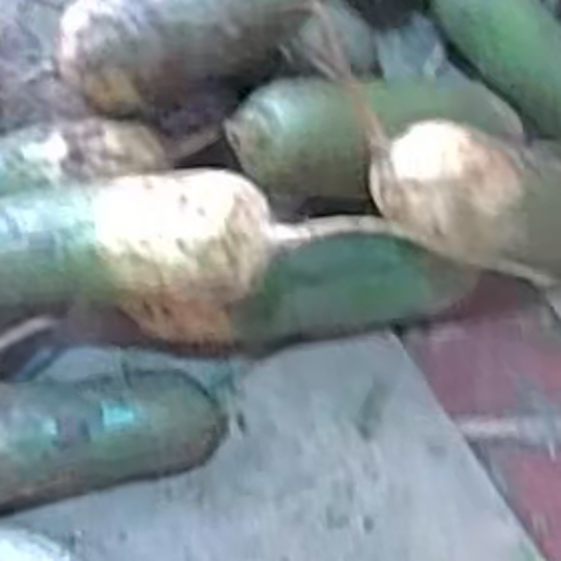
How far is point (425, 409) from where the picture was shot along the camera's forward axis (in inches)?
26.45

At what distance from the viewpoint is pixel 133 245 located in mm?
570

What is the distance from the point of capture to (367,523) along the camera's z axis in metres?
0.667

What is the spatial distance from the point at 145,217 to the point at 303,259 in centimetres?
10.1

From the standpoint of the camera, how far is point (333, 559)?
66.5 centimetres

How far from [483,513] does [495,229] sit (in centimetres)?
16.4

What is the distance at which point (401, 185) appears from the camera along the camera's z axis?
0.575 m

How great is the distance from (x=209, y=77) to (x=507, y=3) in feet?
0.531

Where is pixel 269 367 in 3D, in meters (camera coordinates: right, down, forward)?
(-0.006, 0.047, 0.689)

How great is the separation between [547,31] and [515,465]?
23.0 cm

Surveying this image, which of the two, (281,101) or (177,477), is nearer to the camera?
(281,101)

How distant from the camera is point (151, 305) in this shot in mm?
629

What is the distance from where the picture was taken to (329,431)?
678mm

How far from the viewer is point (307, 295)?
64.6cm

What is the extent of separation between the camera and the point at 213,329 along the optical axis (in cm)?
63.8

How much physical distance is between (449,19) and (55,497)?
0.331m

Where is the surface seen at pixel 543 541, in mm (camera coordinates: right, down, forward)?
(137, 136, 670)

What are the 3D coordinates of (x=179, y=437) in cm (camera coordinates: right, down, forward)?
(-5.0, 7.8, 63.1)
